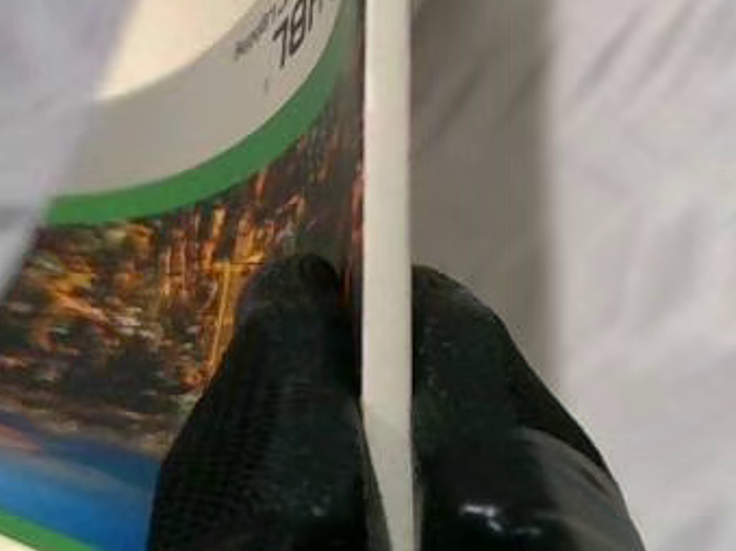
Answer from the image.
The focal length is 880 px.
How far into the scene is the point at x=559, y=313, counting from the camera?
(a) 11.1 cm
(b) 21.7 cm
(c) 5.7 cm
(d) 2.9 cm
(b) 21.7 cm
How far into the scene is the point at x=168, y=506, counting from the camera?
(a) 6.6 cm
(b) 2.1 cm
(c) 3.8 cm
(a) 6.6 cm
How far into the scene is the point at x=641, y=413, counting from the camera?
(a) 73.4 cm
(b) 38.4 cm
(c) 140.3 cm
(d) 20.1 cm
(d) 20.1 cm
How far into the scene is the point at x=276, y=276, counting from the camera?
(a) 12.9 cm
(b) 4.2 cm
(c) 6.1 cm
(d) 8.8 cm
(d) 8.8 cm
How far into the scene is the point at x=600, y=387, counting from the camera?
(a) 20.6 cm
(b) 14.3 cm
(a) 20.6 cm
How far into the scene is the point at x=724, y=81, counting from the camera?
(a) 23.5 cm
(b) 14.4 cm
(a) 23.5 cm
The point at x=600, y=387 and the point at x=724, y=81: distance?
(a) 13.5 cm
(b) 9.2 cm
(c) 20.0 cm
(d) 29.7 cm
(b) 9.2 cm
